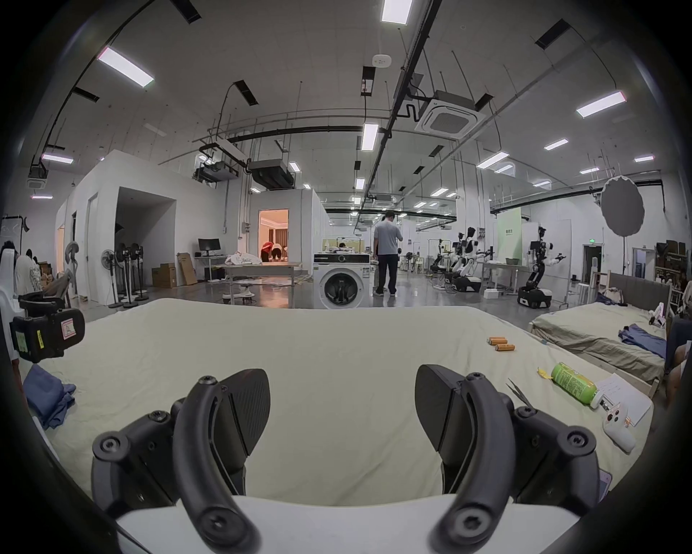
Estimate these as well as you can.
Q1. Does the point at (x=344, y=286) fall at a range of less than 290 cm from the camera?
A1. Yes.

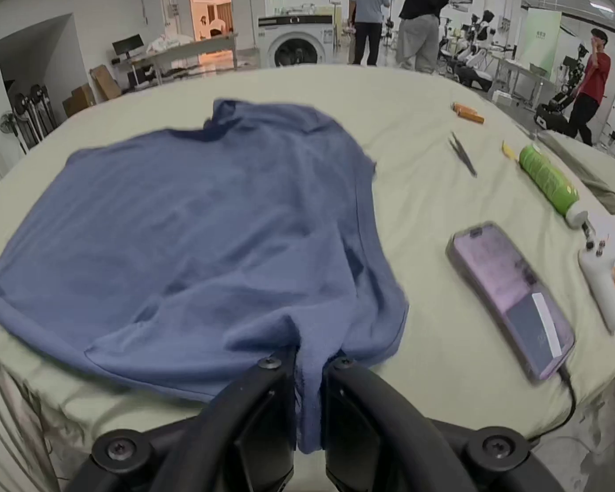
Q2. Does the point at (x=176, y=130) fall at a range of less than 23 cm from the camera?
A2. No.

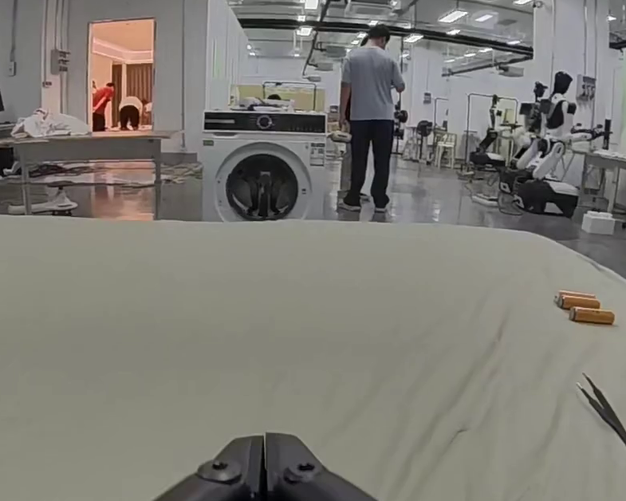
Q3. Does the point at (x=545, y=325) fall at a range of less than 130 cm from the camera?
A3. Yes.

